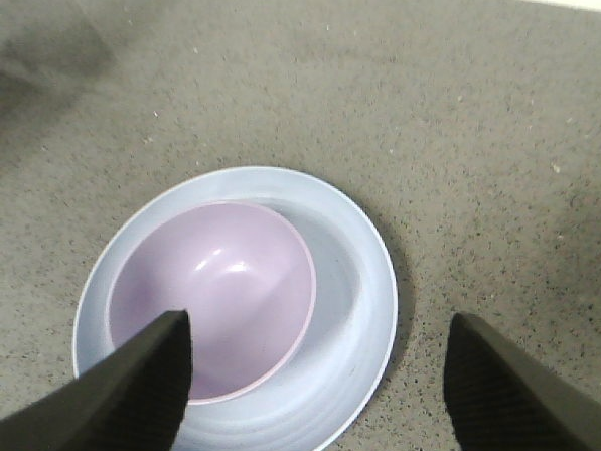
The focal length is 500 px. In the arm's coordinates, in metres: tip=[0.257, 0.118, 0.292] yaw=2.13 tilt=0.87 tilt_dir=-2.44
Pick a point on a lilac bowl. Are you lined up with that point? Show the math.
Lilac bowl: pixel (232, 264)
Spot straight below the gripper: (371, 434)
Error right in the image: about -0.099 m
Error up in the image: about 0.115 m
Image right, in the arm's axes = (cos(yaw), sin(yaw)) = (cos(2.13), sin(2.13)) = (-0.531, 0.848)
Image up, in the arm's axes = (-sin(yaw), cos(yaw)) = (-0.848, -0.531)
Move = error right * image right + error up * image up = -0.099 * (-0.531, 0.848) + 0.115 * (-0.848, -0.531) = (-0.045, -0.145) m
Target = tip + move = (0.257, 0.118) + (-0.045, -0.145) = (0.212, -0.027) m
Distance to move = sqrt((-0.045)^2 + (-0.145)^2) = 0.152 m
Lined up (within 0.02 m)? 0.152 >= 0.02, so no
